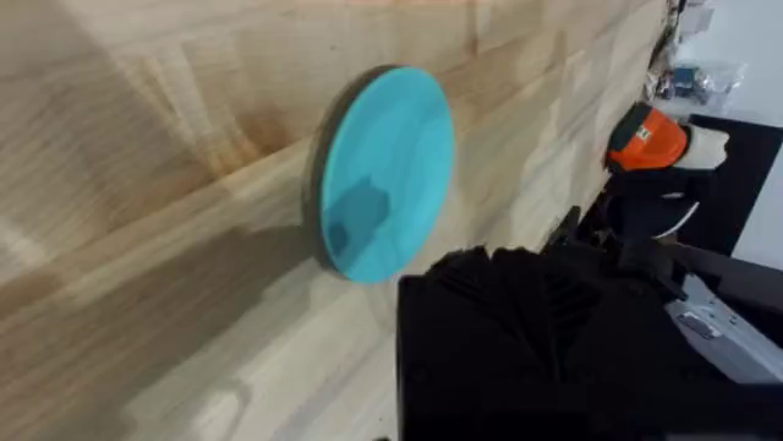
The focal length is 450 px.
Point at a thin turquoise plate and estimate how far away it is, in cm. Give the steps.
Position in the image: (387, 169)
Edges: (360, 281), (413, 68)
Size in the image = √((413 − 360)² + (281 − 68)²) = 219 px
True size ≈ 11.2 cm
Distance = focal length × true size ÷ size in the image = 450 × 11.2 ÷ 219 = 23.0 cm
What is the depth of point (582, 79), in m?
0.51
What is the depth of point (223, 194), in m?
0.16
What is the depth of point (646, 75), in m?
0.88
